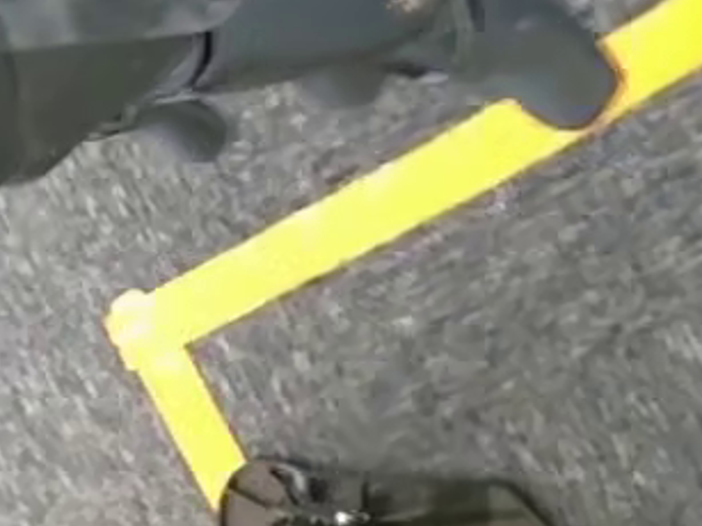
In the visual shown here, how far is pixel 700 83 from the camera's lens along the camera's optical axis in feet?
2.00

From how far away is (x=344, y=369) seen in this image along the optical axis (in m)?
0.67

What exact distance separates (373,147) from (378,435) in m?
0.19

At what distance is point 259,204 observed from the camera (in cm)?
67.3

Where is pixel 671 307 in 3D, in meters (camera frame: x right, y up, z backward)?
(0.198, -0.029, -0.627)

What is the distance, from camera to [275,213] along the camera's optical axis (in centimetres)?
67.2

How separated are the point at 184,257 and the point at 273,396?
0.12 metres

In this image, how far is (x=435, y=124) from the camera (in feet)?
2.10

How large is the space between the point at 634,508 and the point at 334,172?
0.29 m

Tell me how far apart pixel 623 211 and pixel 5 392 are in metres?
0.46

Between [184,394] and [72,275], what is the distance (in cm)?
11.9

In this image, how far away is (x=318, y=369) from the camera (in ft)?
2.22

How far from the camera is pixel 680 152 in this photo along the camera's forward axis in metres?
0.61

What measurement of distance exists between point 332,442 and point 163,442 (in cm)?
12.8

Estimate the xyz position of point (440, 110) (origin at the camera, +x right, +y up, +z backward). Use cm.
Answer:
(5.5, 9.4, -64.0)

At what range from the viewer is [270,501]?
2.213 feet

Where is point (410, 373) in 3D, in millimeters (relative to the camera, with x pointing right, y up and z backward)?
(39, -75, -665)

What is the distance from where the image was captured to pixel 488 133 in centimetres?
63.4
